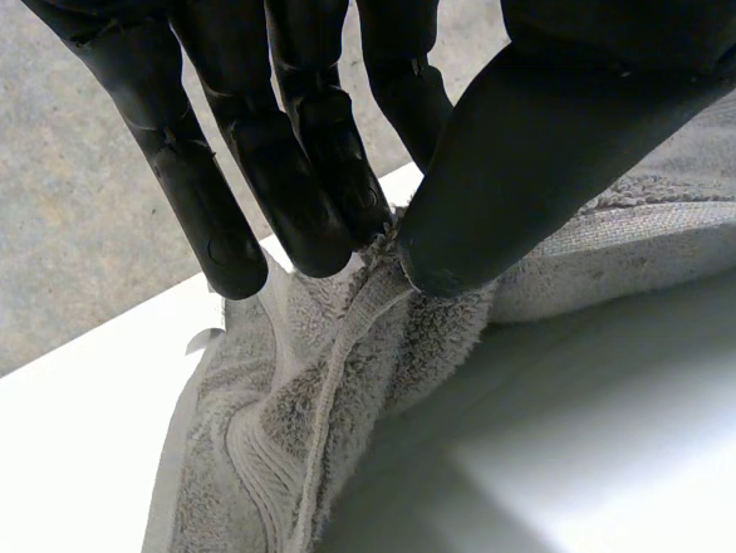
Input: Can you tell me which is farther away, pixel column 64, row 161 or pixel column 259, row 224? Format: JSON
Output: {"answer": "pixel column 259, row 224"}
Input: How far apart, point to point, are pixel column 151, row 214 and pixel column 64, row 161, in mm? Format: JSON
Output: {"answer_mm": 113}
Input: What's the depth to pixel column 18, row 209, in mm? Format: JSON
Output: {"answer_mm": 590}
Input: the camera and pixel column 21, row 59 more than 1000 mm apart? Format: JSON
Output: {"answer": false}
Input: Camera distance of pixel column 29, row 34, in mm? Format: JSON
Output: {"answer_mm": 561}
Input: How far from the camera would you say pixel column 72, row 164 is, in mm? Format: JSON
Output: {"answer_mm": 603}
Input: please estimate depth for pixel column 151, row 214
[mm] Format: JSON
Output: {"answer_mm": 650}
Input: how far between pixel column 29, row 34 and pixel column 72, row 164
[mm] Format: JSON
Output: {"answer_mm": 144}
